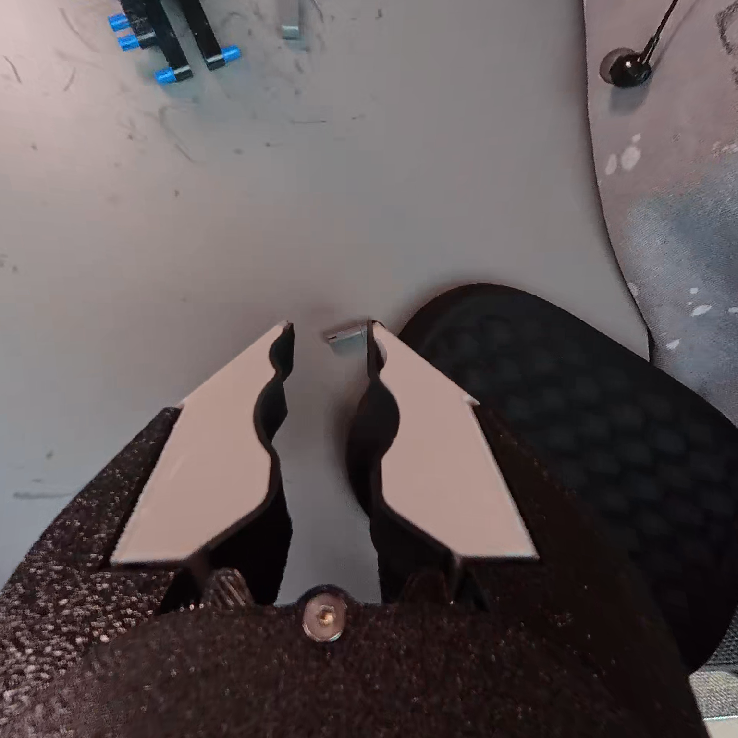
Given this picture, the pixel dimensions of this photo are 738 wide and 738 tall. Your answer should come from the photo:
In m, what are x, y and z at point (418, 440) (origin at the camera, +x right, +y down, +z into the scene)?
(0.011, 0.016, 0.087)

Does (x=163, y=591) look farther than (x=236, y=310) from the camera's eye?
No

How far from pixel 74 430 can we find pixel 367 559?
135mm

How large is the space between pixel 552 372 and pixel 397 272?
8.1cm

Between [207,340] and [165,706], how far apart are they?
0.464 feet

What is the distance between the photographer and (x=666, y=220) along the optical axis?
0.180 meters

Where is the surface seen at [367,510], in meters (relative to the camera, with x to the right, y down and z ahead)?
(-0.001, 0.059, 0.164)

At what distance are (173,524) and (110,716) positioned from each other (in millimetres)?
27

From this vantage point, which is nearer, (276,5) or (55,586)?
(55,586)

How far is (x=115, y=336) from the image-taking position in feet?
0.518

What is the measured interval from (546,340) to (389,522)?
129 millimetres

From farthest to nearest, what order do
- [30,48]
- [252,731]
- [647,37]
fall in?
1. [647,37]
2. [30,48]
3. [252,731]

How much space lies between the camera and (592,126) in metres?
0.207

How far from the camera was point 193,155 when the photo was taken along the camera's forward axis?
6.75 inches

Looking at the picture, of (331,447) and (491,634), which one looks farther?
(331,447)

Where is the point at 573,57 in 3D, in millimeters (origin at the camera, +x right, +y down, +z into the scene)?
(106, -164, 212)

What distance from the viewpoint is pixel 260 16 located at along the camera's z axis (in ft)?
0.603

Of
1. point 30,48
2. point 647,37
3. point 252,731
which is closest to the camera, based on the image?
point 252,731

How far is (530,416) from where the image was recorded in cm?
16.7

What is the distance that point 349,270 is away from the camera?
180 mm

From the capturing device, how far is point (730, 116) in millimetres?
158

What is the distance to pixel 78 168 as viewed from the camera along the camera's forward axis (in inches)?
6.36

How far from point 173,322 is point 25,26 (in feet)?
0.495
